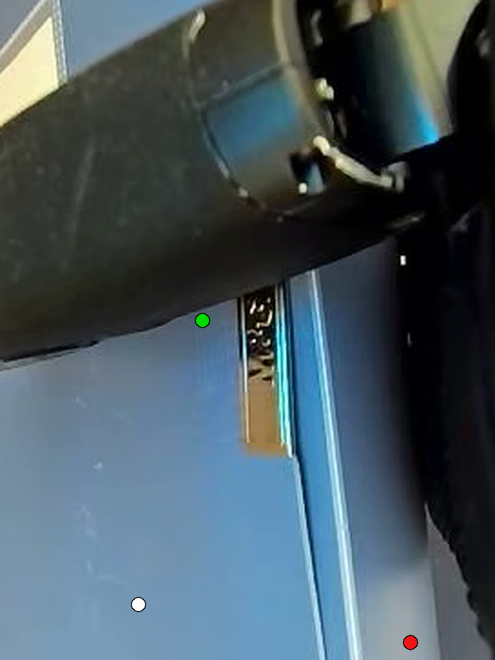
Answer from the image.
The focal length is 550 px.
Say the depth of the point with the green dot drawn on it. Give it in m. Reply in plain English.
In this image, the depth of the point with the green dot drawn on it is roughly 0.082 m.
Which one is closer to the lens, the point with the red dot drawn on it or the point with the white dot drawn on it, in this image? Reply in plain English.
Depth-wise, of the point with the red dot drawn on it and the point with the white dot drawn on it, the nearer is the point with the red dot drawn on it.
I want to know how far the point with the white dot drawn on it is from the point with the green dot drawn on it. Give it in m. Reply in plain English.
The estimated distance from the point with the green dot drawn on it to the point with the white dot drawn on it is 0.052 m.
